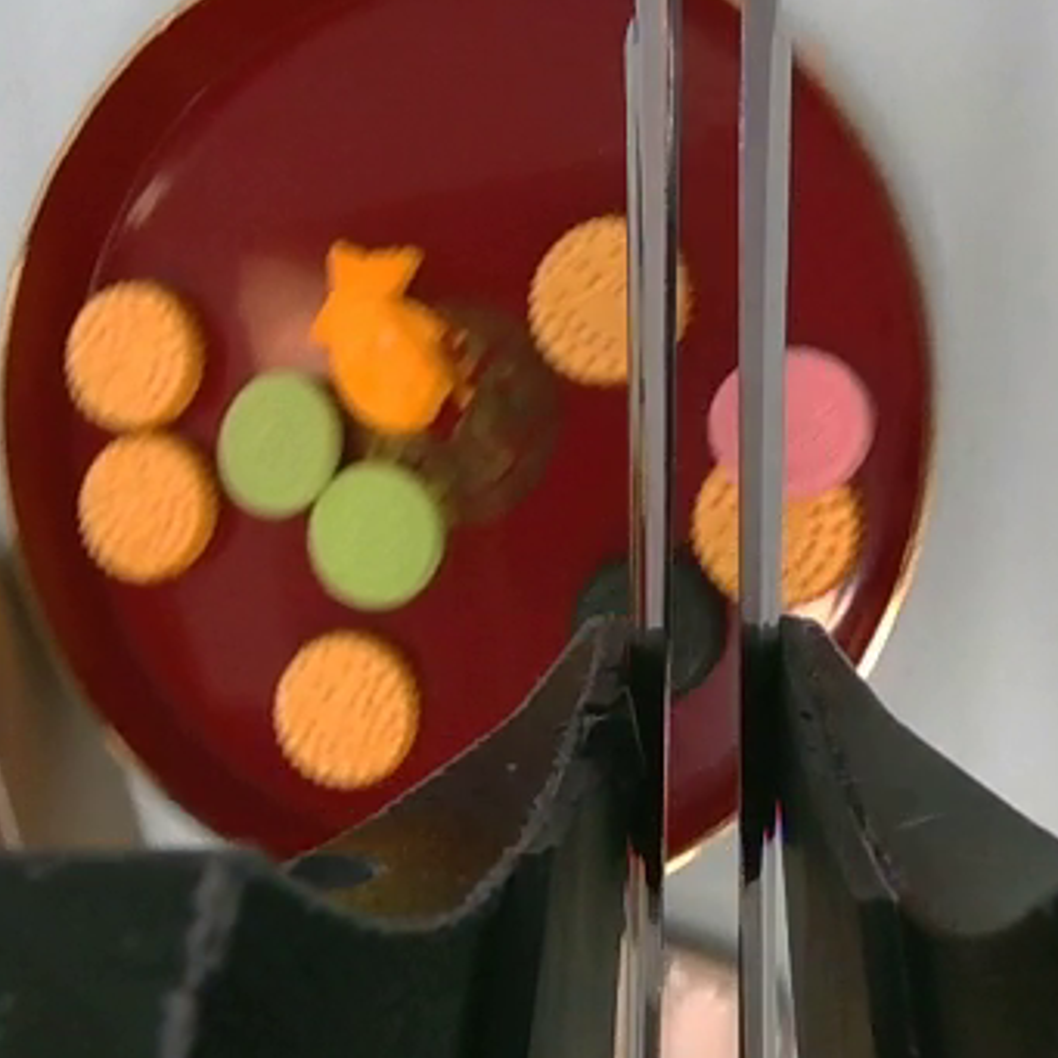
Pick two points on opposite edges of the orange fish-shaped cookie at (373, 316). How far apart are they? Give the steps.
Real span ≈ 6.5 cm
Opposite edges: (348, 242), (414, 433)
Span in pixels = √((414 − 348)² + (433 − 242)²) = 202 px
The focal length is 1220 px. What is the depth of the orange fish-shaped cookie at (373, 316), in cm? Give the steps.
Depth = focal length × real span ÷ span in pixels = 1220 × 6.5 ÷ 202 = 39.3 cm
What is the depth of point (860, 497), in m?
0.344
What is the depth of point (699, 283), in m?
0.358
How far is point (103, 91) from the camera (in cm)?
37.2
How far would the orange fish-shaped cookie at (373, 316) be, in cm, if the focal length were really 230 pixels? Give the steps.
Depth = focal length × real span ÷ span in pixels = 230 × 6.5 ÷ 202 = 7.4 cm
